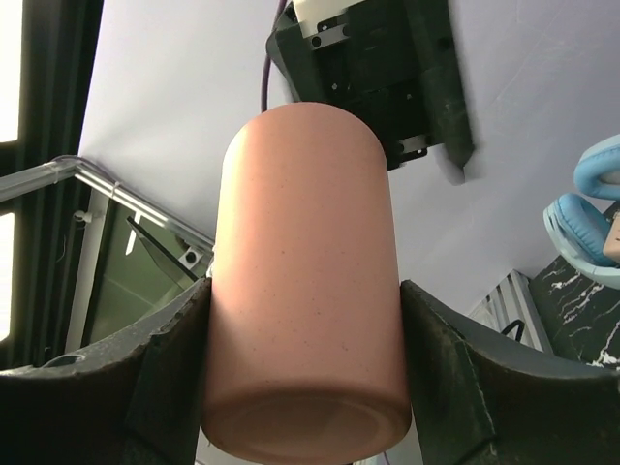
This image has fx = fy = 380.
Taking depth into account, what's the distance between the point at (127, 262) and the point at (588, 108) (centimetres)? 318.1 centimeters
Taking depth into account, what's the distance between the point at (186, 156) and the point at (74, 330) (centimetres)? 371.1 centimeters
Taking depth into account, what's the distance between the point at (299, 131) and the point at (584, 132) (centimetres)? 61.1 centimeters
